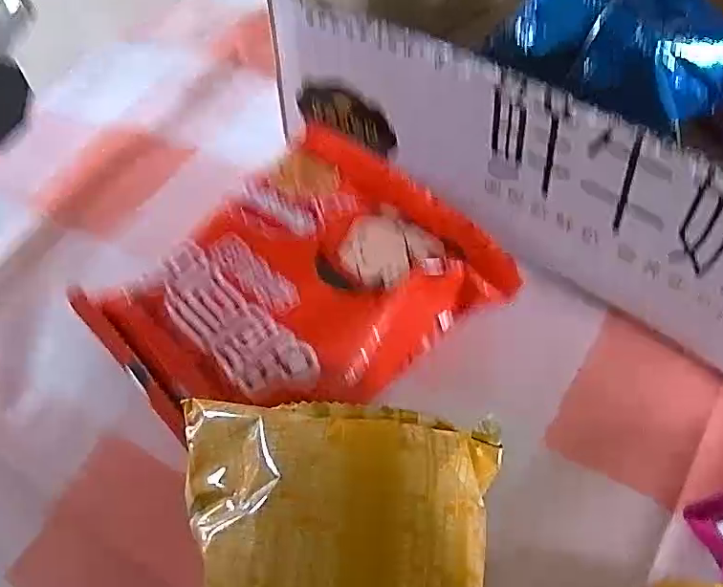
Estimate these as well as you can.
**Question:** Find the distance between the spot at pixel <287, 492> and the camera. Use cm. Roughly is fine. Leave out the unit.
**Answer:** 11

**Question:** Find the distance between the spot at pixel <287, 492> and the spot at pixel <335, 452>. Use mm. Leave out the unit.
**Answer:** 10

